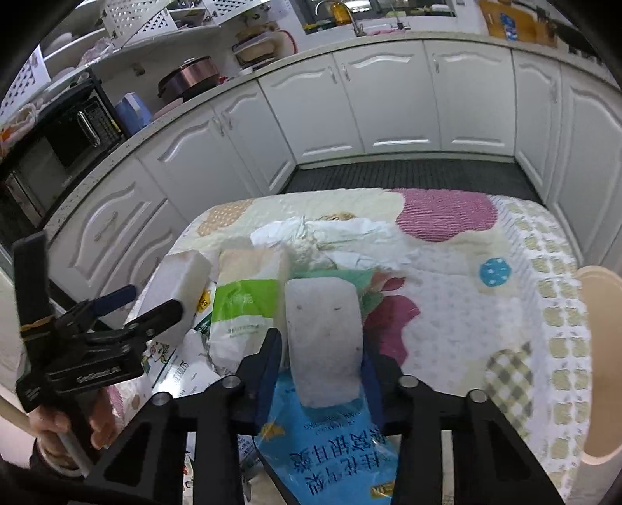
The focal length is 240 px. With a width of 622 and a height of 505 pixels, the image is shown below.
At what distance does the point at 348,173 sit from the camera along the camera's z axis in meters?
1.321

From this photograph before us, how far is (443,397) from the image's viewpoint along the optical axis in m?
0.068

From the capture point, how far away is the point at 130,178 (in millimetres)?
536

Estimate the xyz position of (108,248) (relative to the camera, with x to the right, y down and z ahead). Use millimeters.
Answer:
(-584, -81, 501)

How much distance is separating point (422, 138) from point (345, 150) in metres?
0.474

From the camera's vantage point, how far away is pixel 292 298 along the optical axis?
0.114 metres

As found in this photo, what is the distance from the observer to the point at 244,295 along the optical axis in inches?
5.36

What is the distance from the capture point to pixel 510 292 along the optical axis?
141mm

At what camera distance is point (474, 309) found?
0.150m

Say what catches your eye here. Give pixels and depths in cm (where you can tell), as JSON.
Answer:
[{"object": "beige bin", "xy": [599, 368]}, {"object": "smaller white foam block", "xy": [322, 338], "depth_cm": 10.6}, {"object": "blue packet", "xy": [331, 446], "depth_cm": 10.0}, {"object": "large block", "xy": [175, 287], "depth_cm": 16.9}]

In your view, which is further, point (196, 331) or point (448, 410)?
point (196, 331)

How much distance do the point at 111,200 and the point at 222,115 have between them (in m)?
0.646

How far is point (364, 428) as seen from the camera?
0.350ft

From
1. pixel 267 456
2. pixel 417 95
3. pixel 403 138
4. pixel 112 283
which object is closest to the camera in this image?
pixel 267 456

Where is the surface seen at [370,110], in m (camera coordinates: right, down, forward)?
(0.319, -0.905, 1.046)

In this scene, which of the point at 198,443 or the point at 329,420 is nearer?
the point at 198,443

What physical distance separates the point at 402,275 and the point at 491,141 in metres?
1.413

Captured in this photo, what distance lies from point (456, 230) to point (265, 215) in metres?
0.243
